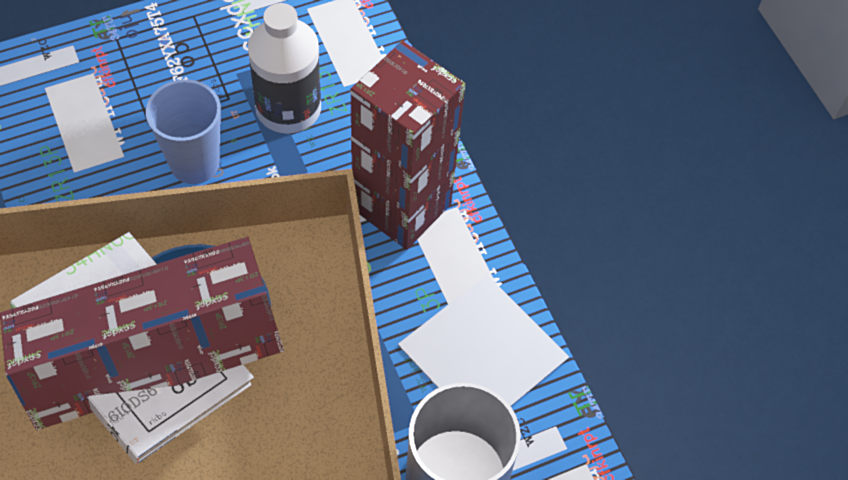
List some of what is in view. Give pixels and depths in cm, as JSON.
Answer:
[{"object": "box", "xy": [405, 142], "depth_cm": 106.0}, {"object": "bottle", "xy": [285, 71], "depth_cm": 118.5}]

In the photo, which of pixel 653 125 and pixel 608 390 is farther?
pixel 653 125

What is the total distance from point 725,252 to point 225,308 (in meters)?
1.437

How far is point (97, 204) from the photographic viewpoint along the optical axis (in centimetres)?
114.0

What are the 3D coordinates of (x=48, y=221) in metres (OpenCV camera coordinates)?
(-0.334, -0.016, 1.151)

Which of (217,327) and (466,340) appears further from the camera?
(466,340)

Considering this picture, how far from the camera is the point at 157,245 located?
3.939 feet

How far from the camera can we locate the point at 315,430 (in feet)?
3.670

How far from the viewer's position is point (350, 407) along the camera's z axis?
3.708 ft

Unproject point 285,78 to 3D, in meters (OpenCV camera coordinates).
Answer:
(-0.128, -0.149, 1.192)

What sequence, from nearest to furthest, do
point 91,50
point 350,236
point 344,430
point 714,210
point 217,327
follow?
point 217,327 → point 344,430 → point 350,236 → point 91,50 → point 714,210

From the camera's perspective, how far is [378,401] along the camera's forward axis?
43.40 inches

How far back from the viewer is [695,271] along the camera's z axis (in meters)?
2.274

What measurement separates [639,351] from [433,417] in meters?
1.175

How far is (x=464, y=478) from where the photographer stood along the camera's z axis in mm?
1102

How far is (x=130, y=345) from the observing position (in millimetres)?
1032

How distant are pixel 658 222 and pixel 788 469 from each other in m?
0.490

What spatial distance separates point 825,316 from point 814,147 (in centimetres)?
35.2
